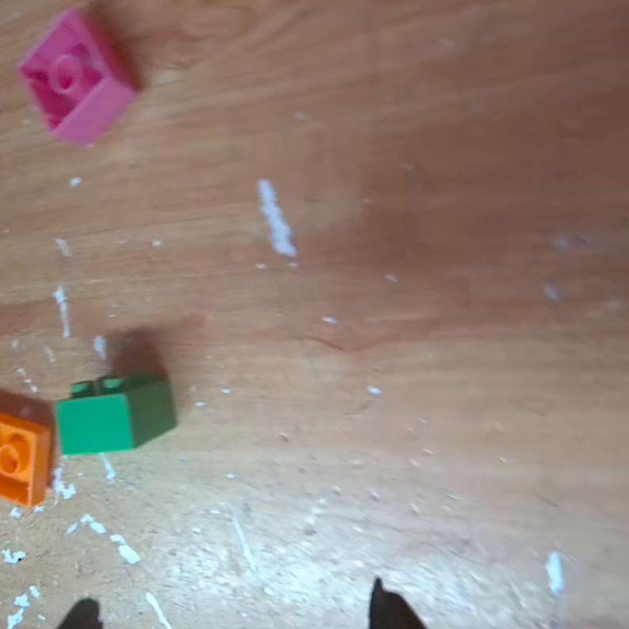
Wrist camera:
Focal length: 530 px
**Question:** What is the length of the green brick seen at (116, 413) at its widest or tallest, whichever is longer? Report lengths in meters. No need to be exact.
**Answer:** End to end, the green brick seen at (116, 413) spans about 0.04 meters.

